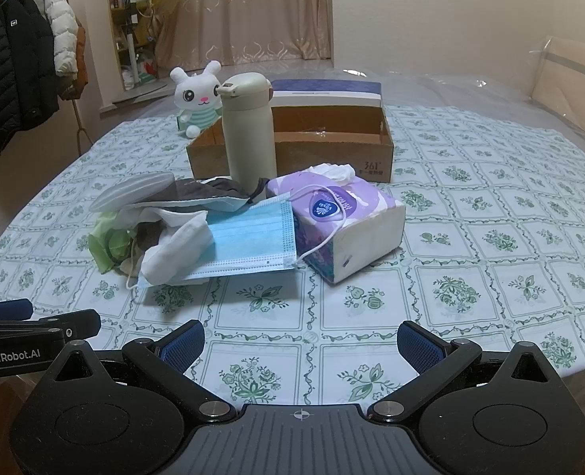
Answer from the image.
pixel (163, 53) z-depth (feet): 6
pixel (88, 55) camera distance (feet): 4
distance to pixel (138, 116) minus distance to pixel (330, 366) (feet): 2
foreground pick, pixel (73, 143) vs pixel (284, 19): pixel (73, 143)
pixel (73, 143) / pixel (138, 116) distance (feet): 3
